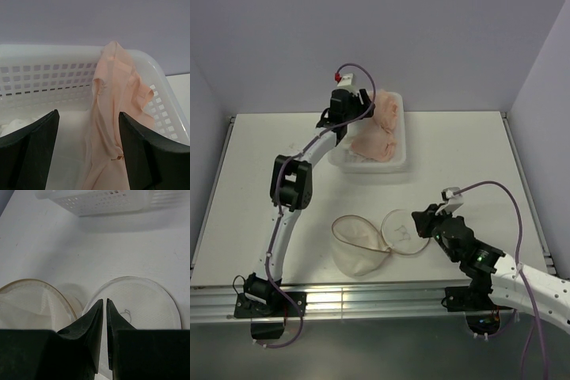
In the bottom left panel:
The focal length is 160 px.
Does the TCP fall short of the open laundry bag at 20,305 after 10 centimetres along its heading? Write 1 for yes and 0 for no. 0
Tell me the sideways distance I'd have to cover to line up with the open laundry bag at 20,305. 16 centimetres left
